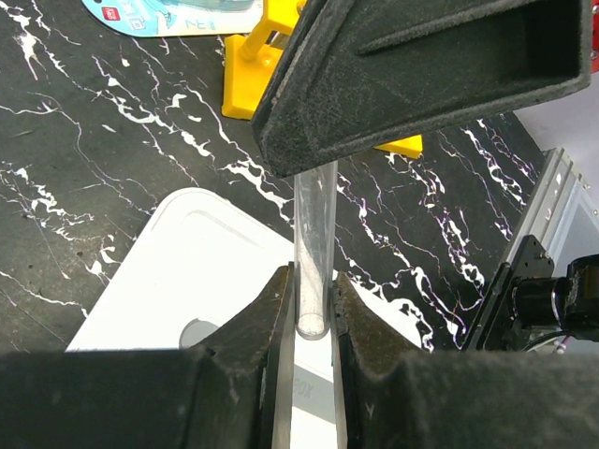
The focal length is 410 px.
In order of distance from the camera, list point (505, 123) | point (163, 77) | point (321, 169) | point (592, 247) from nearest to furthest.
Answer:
1. point (321, 169)
2. point (163, 77)
3. point (505, 123)
4. point (592, 247)

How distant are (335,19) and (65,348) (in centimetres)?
28.5

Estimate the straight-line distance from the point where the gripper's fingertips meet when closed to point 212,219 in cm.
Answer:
20.0

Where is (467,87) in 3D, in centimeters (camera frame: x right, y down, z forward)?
(4.2, -3.5, 10.0)

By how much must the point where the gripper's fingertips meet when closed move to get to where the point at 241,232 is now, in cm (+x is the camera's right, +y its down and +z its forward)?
(-5.3, -1.2, 19.2)

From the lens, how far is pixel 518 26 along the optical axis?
9.5 cm

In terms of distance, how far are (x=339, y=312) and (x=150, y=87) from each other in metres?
0.31

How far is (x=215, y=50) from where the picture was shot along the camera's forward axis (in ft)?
1.24

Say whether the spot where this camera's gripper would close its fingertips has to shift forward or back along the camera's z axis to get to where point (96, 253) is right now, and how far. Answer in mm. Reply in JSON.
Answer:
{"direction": "forward", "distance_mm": 151}

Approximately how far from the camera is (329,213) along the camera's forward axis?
0.12 metres

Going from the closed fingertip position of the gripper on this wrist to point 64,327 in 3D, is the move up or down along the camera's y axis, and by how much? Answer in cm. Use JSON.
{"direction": "down", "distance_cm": 5.2}

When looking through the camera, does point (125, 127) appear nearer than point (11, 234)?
No

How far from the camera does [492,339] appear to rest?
468mm

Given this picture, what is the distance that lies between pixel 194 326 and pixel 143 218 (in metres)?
0.09

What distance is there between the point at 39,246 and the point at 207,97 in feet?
0.59

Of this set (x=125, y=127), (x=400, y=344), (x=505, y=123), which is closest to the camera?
(x=400, y=344)

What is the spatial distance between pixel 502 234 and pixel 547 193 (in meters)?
0.14

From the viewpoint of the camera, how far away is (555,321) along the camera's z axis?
1.479 feet

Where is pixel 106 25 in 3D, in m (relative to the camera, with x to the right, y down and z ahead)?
(-0.156, -0.161, 0.333)

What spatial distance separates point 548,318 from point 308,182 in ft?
1.54

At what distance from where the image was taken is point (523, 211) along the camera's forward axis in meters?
0.56

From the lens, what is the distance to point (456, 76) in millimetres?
99

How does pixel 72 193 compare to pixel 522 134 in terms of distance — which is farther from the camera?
pixel 522 134

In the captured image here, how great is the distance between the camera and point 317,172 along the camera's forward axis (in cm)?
11.2

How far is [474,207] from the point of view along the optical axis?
514 millimetres

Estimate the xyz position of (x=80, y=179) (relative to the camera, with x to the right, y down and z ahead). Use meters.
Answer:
(-0.161, -0.033, 0.304)

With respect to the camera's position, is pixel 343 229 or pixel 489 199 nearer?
pixel 343 229
